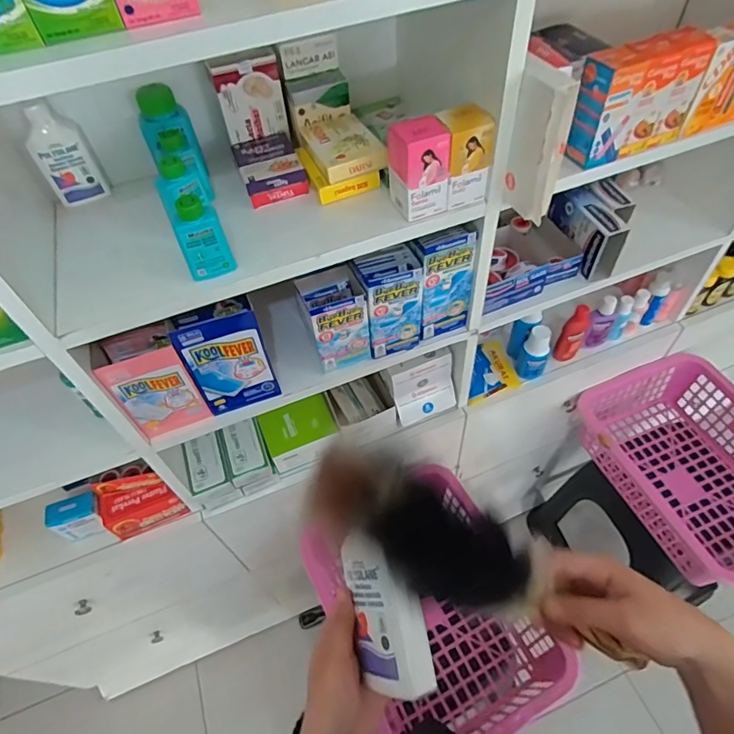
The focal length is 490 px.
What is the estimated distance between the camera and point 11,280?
429mm

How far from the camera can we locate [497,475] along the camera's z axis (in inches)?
56.30

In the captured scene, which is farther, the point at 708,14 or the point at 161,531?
the point at 161,531

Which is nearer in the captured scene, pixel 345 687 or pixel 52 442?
pixel 345 687

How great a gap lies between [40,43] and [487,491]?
1391 mm

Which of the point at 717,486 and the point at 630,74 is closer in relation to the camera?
the point at 630,74

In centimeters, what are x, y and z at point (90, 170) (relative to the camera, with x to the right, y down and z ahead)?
(-33.1, -23.5, 58.3)

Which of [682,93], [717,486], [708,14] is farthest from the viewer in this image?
[717,486]

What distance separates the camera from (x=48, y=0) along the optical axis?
322mm

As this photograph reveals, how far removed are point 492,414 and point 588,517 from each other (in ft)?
1.278

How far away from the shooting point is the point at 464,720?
0.801 metres

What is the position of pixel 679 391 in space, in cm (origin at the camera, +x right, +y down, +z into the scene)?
(69.4, 5.5, 108.2)

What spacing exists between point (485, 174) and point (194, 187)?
12.33 inches

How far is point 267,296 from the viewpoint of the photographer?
2.540ft

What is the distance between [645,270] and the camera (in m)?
0.969

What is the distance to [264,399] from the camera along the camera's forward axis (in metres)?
0.671

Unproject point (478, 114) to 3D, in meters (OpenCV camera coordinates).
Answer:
(0.114, -0.260, 0.501)

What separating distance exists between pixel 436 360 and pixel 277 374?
27.1cm

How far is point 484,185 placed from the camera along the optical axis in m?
0.543

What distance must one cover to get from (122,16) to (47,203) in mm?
342

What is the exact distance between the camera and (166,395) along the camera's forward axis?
1.993ft

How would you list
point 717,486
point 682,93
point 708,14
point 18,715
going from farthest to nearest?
point 18,715 → point 717,486 → point 708,14 → point 682,93

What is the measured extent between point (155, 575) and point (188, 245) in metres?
0.746
